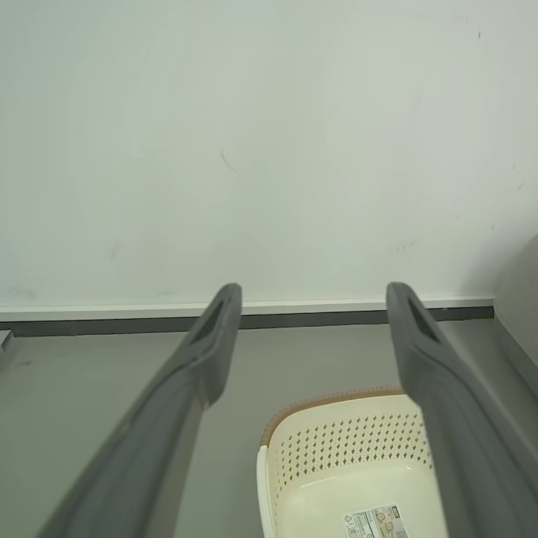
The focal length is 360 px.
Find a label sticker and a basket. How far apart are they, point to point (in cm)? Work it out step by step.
Label sticker: pixel (384, 514), depth ≈ 49.6 cm
Basket: pixel (347, 486), depth ≈ 52.7 cm
Difference across the image ≈ 5.3 cm
Depth difference = 52.7 - 49.6 = 3.1 cm
Straight-line distance = √(difference across the image² + depth difference²) = √(5.3² + 3.1²) = 6.1 cm
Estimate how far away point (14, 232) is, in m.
0.576
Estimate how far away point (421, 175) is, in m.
0.657
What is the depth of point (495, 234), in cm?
75.7
